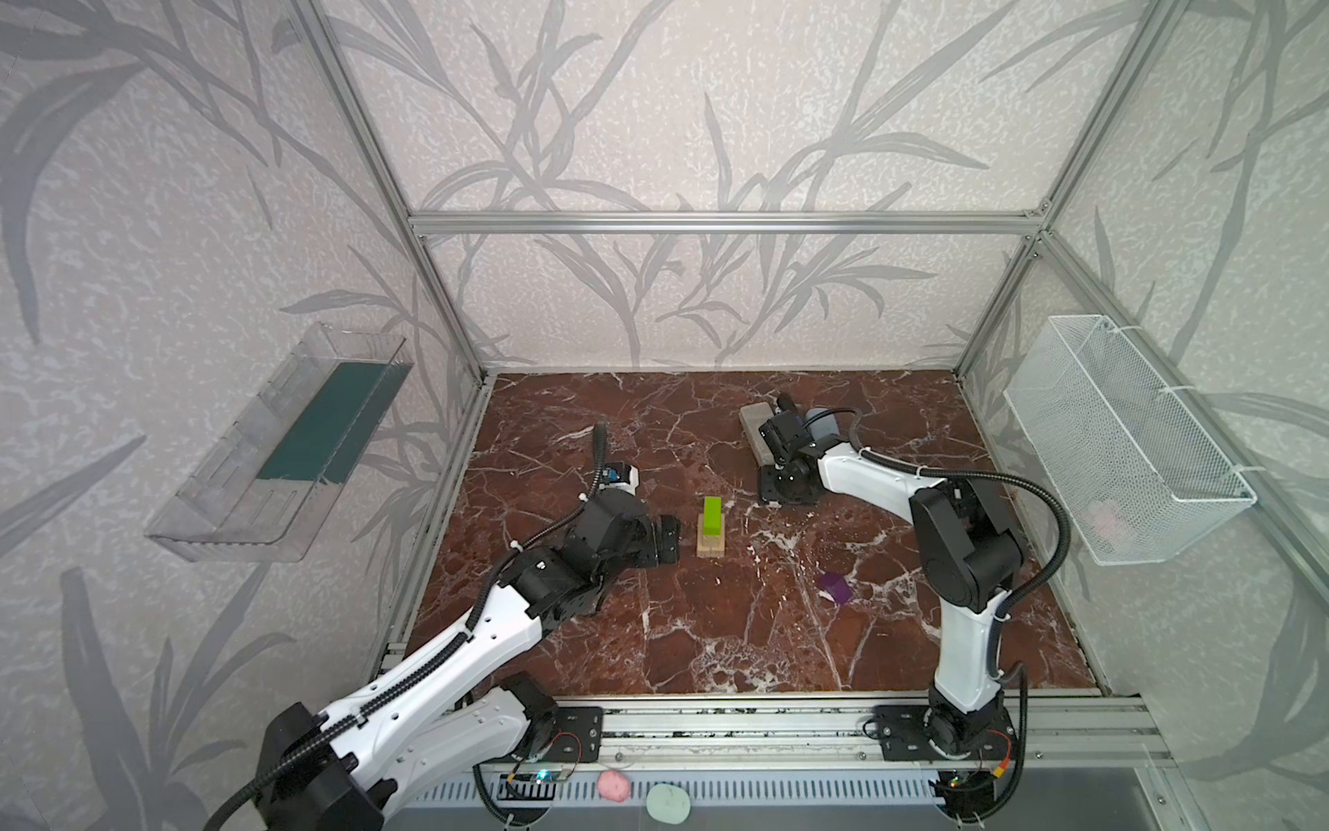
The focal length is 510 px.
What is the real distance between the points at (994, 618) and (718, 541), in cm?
45.8
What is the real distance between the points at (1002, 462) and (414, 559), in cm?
124.7
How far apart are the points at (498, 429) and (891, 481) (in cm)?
86.2
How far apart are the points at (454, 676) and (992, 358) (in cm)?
121.5
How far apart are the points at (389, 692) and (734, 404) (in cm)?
86.0
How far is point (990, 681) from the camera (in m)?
0.618
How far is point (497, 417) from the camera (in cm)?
115.4
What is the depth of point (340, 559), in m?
0.818
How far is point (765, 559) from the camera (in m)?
0.935
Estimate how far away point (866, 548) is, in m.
0.949
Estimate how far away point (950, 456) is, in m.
1.086
